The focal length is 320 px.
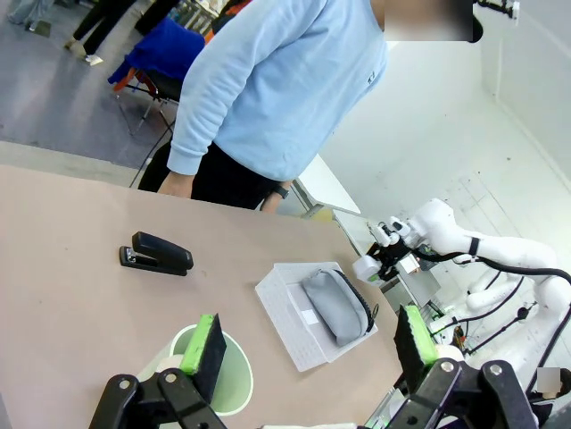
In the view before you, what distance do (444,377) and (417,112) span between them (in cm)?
329.2

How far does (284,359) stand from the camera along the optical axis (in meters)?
0.56

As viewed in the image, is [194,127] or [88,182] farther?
[194,127]

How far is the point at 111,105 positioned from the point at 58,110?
49.9 centimetres

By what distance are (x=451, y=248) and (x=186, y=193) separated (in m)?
0.74

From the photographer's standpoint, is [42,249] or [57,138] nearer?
[42,249]

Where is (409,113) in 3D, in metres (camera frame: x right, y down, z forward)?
(1.211, -1.032, 2.902)

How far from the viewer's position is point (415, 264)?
1.98 metres

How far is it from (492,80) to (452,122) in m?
0.66

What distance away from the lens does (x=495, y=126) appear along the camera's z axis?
9.176 ft

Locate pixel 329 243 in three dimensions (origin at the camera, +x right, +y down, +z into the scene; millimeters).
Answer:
(146, 81, 1083)

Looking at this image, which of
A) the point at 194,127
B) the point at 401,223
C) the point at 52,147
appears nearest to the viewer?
the point at 194,127

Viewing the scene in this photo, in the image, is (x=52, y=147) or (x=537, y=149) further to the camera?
(x=537, y=149)

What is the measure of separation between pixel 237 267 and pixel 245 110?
0.34 m

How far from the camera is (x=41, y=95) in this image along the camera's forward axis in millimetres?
1493

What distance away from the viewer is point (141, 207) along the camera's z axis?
549 mm

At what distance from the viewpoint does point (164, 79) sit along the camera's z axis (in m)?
1.90

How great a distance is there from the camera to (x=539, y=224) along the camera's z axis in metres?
2.44

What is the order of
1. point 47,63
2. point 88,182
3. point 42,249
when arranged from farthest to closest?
point 47,63 → point 88,182 → point 42,249

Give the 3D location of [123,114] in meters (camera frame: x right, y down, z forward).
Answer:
(-1.188, -0.764, 2.078)

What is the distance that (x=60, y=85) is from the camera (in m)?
1.67

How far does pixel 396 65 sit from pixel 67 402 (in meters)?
2.79

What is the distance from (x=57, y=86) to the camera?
5.416ft
